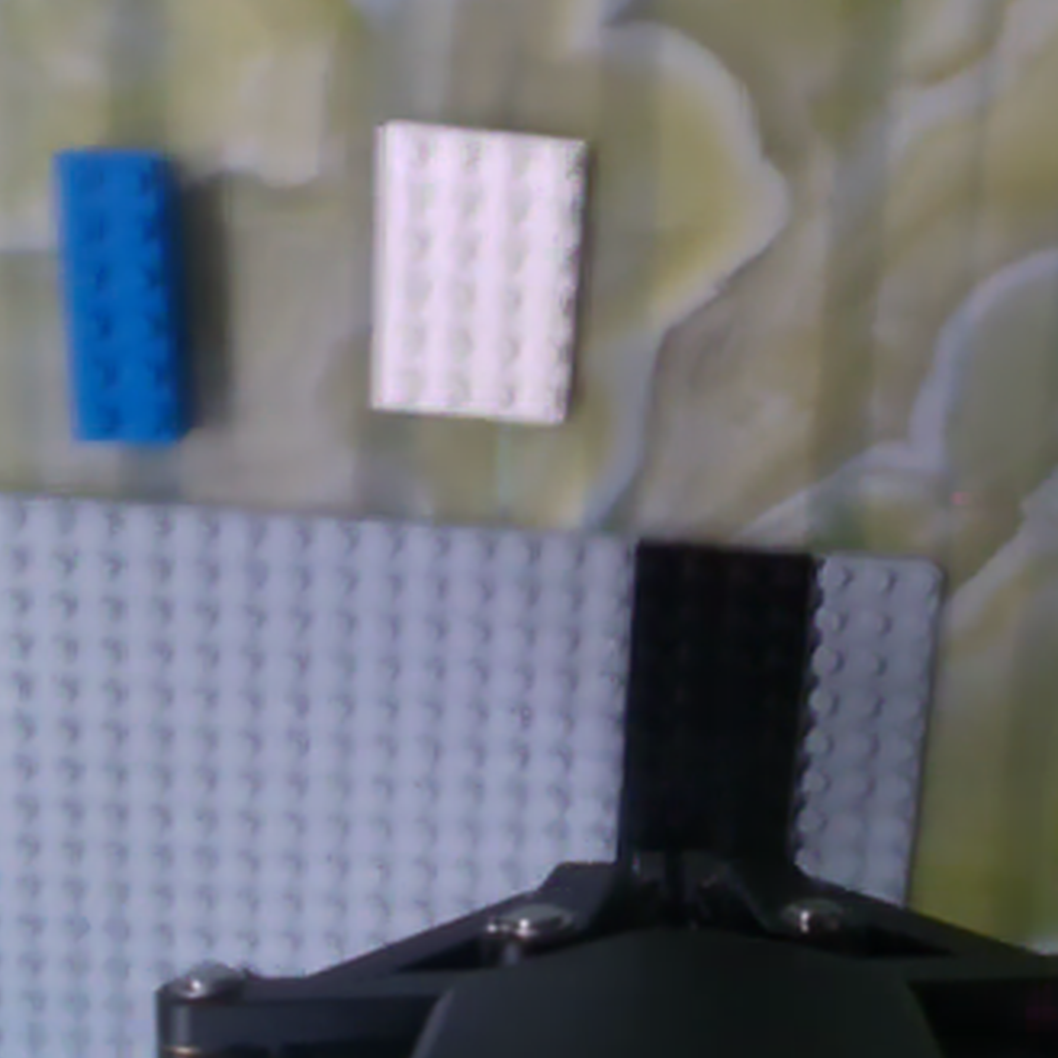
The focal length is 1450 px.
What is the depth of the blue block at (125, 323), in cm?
23.1
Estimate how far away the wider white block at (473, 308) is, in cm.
24.2
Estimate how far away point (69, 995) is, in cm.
27.3
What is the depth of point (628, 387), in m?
0.253
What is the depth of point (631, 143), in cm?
24.3
